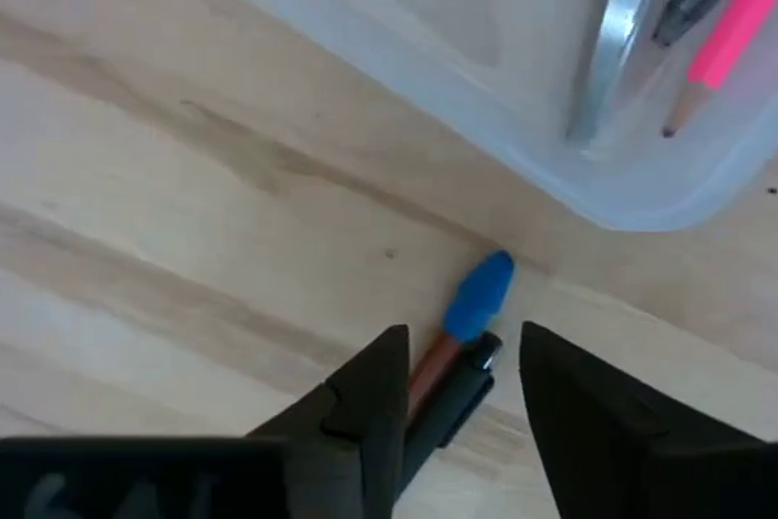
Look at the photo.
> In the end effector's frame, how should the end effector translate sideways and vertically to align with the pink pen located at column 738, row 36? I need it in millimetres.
Right: 59 mm, then up: 66 mm.
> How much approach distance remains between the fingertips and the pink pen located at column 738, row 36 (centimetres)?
1.6 cm.
